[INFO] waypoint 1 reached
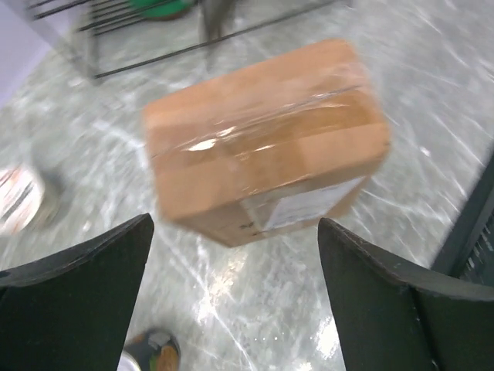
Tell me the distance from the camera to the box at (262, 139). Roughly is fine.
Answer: 21cm.
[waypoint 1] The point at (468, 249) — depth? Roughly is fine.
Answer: 39cm.
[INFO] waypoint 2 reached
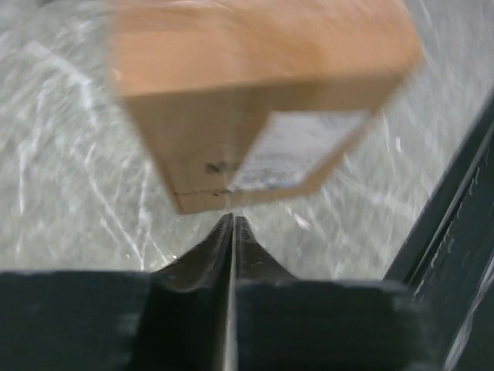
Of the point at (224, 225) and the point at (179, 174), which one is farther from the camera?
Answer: The point at (179, 174).
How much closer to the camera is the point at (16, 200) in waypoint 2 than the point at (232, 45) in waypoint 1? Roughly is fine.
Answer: 16cm.
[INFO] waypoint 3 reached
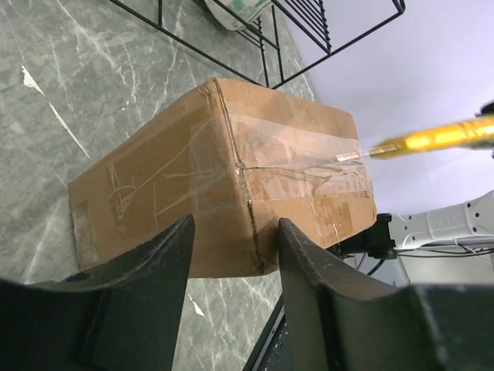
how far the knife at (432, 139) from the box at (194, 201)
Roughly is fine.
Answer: 11cm.
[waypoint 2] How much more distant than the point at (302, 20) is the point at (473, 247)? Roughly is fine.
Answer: 21cm.
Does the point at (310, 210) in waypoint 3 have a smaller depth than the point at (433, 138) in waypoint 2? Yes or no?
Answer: Yes.
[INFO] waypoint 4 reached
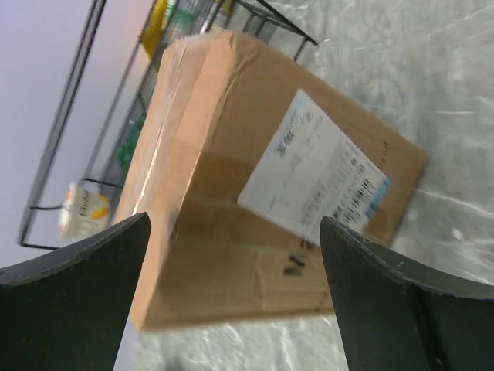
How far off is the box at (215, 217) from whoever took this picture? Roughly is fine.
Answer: 17cm.
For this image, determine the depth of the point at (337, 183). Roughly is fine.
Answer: 21cm.
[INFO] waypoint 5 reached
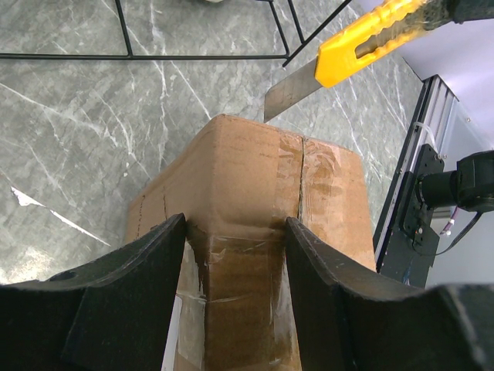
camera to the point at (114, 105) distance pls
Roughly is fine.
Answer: 32cm.
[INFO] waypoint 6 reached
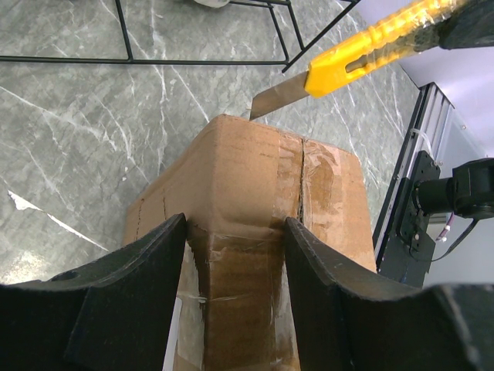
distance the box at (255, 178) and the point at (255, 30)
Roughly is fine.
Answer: 38cm.
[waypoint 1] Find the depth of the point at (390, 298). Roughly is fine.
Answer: 7cm.
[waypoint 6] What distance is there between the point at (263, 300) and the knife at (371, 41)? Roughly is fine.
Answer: 11cm.
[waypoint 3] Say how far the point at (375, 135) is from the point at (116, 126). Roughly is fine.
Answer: 68cm.
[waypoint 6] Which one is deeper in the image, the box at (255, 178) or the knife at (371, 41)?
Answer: The box.
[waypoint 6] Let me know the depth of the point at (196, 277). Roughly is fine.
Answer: 13cm.
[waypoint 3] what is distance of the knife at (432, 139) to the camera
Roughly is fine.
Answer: 11cm.
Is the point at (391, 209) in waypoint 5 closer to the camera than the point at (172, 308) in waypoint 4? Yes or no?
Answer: No.
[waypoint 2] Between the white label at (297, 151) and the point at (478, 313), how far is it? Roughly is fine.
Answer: 31cm.
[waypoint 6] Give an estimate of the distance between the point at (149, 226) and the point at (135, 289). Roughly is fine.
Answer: 14cm.
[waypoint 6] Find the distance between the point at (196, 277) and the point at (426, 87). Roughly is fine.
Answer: 75cm.
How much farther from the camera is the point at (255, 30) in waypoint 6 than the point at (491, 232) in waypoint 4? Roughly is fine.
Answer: 21cm.
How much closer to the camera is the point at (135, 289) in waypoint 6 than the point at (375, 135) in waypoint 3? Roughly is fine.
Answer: 72cm.
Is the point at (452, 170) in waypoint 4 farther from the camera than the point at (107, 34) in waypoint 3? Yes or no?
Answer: No.
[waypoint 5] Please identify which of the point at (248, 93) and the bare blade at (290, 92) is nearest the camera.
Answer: The bare blade at (290, 92).
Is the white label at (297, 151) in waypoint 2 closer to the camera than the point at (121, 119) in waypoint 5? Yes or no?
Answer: Yes.
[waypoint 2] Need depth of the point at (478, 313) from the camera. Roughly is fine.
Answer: 35cm.
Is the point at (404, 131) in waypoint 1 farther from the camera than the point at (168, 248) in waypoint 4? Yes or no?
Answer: Yes.
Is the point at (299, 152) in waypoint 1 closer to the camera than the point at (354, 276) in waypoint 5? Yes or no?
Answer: No.
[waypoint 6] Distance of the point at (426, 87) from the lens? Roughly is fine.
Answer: 68cm.
